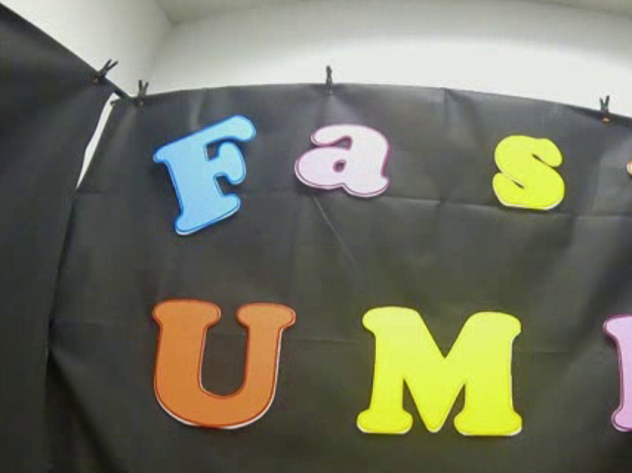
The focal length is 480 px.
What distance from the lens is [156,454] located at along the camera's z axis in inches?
33.34

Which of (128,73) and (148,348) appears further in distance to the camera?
(128,73)

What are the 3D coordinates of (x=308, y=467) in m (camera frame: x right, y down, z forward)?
(-0.026, 0.504, 0.815)

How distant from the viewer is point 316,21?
5.935 feet

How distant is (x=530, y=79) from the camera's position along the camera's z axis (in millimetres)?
1450

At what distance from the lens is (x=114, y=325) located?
39.25 inches

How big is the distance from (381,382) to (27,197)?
96.4 cm

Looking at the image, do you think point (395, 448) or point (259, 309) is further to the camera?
point (259, 309)

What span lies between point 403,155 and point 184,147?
55.6cm

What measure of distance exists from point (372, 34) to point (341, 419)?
1.574 m

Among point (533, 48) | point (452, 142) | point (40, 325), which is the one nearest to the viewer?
point (40, 325)

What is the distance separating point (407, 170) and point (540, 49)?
1046mm

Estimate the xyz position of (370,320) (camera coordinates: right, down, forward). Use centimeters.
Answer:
(11.2, 19.4, 95.1)

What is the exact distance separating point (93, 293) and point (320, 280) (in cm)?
54.2

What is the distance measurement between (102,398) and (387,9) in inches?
75.23

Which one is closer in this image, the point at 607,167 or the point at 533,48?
the point at 607,167

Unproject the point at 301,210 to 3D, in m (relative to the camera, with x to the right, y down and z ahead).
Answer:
(-0.035, -0.069, 1.085)

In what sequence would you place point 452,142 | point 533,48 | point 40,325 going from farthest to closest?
point 533,48 > point 452,142 > point 40,325

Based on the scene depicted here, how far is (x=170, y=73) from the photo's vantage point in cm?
173.5

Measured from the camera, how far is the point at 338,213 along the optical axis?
1071 mm

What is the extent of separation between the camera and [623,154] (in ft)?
3.516

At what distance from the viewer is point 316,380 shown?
0.902 meters

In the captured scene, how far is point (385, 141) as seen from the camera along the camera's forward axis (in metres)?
1.158
